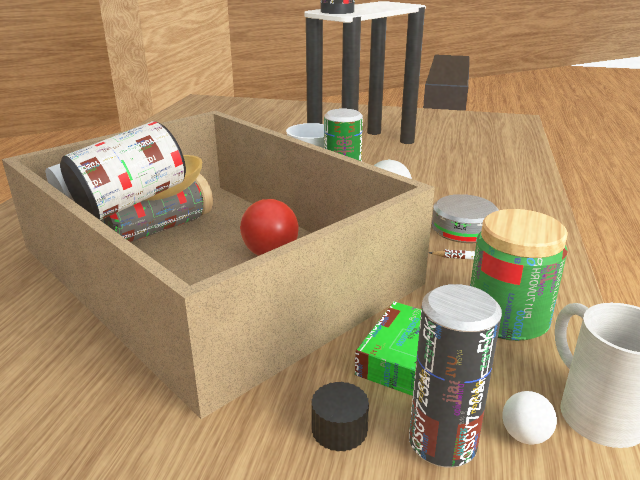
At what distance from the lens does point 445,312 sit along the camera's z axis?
38.1cm

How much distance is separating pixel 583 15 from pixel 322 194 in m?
4.592

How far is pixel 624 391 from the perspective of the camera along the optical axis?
42.6 centimetres

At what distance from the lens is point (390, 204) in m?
0.564

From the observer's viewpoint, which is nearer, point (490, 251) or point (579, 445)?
point (579, 445)

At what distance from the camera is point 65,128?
3160 mm

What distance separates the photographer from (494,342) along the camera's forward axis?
38.6 cm

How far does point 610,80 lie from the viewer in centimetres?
417.8

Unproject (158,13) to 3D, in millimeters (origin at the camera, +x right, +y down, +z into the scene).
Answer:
(-566, -794, 2026)

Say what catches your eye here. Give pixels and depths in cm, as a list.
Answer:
- ball (529,417): 43.4 cm
- cap (340,416): 44.0 cm

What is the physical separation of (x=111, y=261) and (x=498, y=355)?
14.47 inches

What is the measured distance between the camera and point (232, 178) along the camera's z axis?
0.864m

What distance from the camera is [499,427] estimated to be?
469 mm

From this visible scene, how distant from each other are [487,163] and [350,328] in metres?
0.536

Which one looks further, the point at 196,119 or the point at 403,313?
the point at 196,119

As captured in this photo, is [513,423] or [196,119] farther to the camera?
[196,119]

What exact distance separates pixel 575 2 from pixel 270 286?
475.0 centimetres

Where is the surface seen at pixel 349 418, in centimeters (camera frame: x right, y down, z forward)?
(2.2, 13.5, 43.8)
